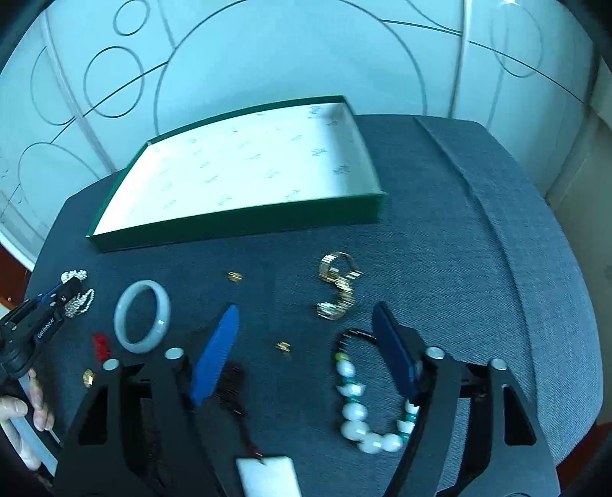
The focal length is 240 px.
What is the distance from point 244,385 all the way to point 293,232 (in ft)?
0.409

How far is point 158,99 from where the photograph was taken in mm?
285

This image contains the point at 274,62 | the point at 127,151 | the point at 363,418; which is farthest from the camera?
the point at 127,151

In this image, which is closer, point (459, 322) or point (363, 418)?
point (363, 418)

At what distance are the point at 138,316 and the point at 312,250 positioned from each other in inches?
6.55

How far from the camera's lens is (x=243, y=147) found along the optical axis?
286 millimetres

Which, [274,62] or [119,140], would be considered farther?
[119,140]

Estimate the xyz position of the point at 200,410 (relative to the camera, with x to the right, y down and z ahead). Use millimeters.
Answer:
(-71, 111, 119)

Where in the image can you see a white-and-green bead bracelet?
(355, 412)

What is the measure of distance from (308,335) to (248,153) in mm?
231

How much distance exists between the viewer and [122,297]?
0.554 ft

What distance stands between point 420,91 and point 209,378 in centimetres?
46.0

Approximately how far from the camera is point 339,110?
0.965ft

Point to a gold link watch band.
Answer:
[339,285]

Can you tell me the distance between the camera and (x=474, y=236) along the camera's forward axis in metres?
0.172

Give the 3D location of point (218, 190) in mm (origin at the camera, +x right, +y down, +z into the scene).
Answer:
(-95, -62, 240)

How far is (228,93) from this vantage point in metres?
0.305

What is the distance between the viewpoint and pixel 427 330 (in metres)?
0.136

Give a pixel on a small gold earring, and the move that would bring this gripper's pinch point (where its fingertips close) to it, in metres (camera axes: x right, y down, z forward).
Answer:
[283,347], offset (-0.016, 0.028, 0.013)

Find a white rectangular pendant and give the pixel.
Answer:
(267, 475)

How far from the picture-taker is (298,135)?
0.285 metres
